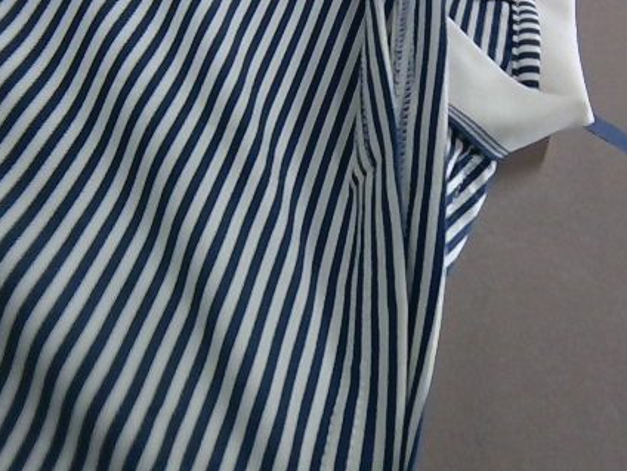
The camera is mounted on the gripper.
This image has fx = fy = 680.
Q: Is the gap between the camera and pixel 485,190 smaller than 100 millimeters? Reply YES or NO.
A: NO
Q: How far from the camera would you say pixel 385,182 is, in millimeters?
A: 215 millimeters
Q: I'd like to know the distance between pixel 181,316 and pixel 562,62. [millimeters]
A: 183 millimeters
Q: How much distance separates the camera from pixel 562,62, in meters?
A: 0.270 meters
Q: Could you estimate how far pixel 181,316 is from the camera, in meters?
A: 0.191 meters
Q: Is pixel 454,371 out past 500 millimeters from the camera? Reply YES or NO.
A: NO
